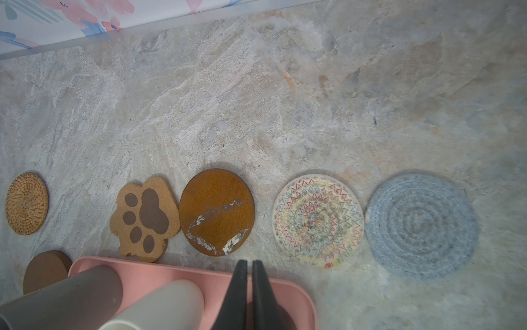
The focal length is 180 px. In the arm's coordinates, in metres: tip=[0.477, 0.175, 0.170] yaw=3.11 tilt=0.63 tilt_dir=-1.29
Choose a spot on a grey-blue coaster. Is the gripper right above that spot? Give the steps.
Grey-blue coaster: at (421, 223)
Going straight down, the gripper lands at: (278, 223)
Gap right in the image ≈ 0.160 m
Gap up in the image ≈ 0.006 m
Image right, in the arm's axes = (cos(yaw), sin(yaw)) = (cos(3.11), sin(3.11)) = (-1.000, 0.032)
Image up, in the arm's axes = (-sin(yaw), cos(yaw)) = (-0.032, -1.000)
Move = gap right · image right + gap up · image up = 0.160 · (-1.000, 0.032) + 0.006 · (-0.032, -1.000) = (-0.160, -0.001) m
Target = tip + move = (0.477, 0.175) + (-0.160, -0.001) = (0.317, 0.174) m
Length of the move = √((-0.160)² + (-0.001)²) = 0.160 m
Lined up (within 0.02 m)? 0.160 ≥ 0.02, so no
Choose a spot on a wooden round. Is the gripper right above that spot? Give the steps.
Wooden round: at (216, 203)
Going straight down, the gripper lands at: (278, 223)
Gap right in the image ≈ -0.085 m
Gap up in the image ≈ 0.022 m
Image right, in the arm's axes = (cos(yaw), sin(yaw)) = (cos(3.11), sin(3.11)) = (-1.000, 0.032)
Image up, in the arm's axes = (-sin(yaw), cos(yaw)) = (-0.032, -1.000)
Move = gap right · image right + gap up · image up = -0.085 · (-1.000, 0.032) + 0.022 · (-0.032, -1.000) = (0.084, -0.025) m
Target = tip + move = (0.477, 0.175) + (0.084, -0.025) = (0.561, 0.150) m
Length of the move = √(0.084² + (-0.025)²) = 0.088 m
Lined up (within 0.02 m)? 0.088 ≥ 0.02, so no
